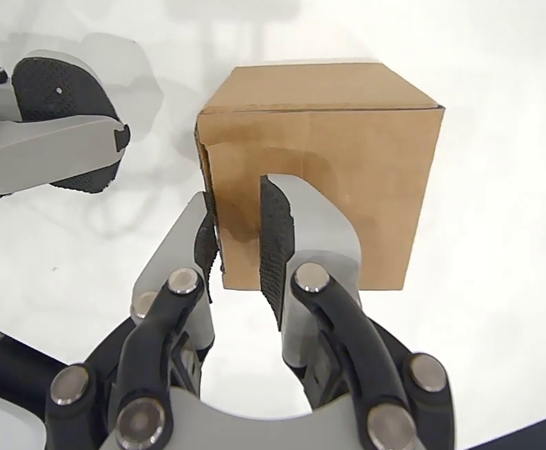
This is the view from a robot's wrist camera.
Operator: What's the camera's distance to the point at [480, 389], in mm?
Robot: 341 mm
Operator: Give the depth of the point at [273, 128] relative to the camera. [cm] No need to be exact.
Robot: 11 cm
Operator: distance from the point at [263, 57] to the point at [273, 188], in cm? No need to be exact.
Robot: 10 cm
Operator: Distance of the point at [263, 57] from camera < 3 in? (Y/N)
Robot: N
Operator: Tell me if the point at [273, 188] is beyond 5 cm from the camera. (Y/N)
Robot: Y
